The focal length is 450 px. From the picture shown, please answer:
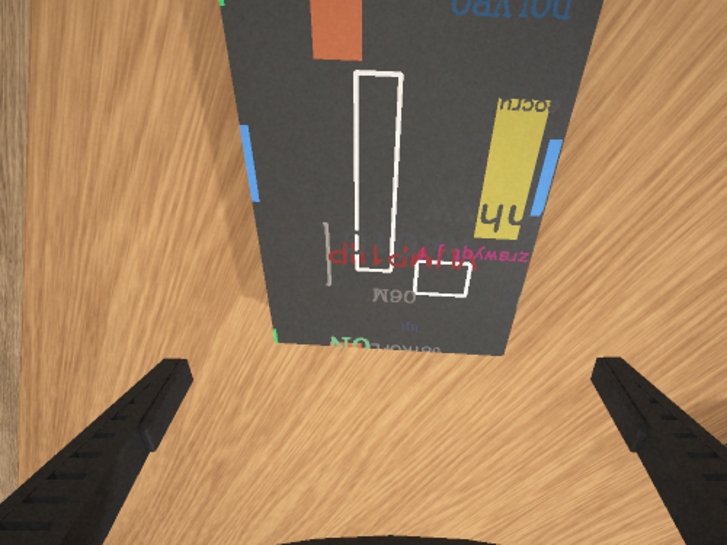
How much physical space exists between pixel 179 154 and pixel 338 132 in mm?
82

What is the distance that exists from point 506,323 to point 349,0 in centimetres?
16.0

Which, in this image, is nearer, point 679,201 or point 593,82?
point 593,82

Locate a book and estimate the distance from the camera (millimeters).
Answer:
(403, 118), 169 millimeters

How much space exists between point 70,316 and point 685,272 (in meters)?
0.349

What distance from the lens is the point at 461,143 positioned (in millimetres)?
173

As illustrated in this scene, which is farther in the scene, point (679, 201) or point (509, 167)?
point (679, 201)

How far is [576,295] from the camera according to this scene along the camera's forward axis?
0.238 metres

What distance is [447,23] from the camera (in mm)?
149

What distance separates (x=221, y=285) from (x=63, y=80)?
11.7cm

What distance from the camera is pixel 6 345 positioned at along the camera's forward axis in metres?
1.630

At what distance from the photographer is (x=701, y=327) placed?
0.243m

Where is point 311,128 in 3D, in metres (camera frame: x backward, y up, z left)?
(-0.175, 0.056, 0.020)

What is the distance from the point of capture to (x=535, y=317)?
249 mm

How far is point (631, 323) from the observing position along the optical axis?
0.246m

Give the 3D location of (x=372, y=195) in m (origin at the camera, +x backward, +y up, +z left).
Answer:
(-0.190, 0.033, -0.004)

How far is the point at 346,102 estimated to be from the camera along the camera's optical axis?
0.167 metres
